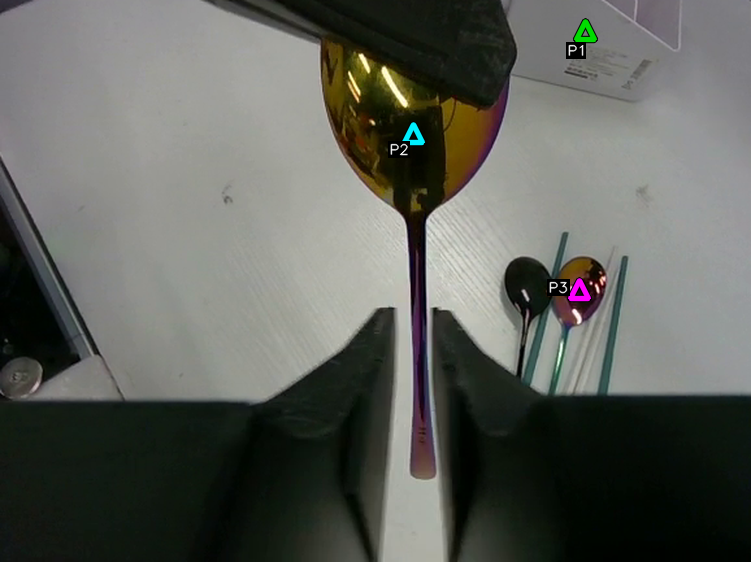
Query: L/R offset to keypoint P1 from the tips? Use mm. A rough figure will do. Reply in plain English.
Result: Roughly 138 millimetres to the right.
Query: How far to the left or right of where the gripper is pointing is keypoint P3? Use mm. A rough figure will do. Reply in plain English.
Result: 127 millimetres to the right.
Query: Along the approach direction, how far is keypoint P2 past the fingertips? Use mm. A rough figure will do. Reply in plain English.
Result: About 11 millimetres along the axis.
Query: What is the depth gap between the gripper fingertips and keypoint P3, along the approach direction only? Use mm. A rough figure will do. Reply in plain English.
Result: Roughly 151 millimetres.
